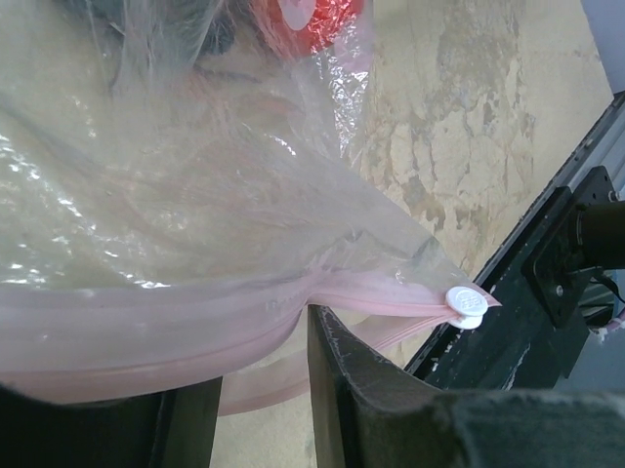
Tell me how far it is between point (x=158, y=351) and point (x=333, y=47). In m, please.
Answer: 0.231
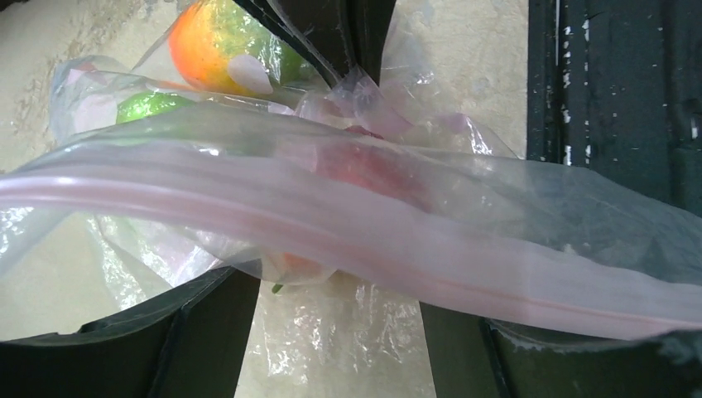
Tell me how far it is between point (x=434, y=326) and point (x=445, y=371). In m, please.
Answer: 0.016
